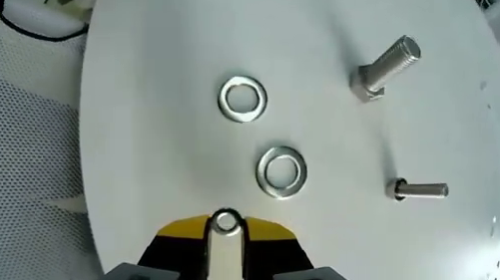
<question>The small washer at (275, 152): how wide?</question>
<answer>3.5 centimeters</answer>
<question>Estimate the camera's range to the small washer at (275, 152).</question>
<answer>13.9 centimeters</answer>
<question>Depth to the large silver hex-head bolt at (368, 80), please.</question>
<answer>12.7 centimeters</answer>
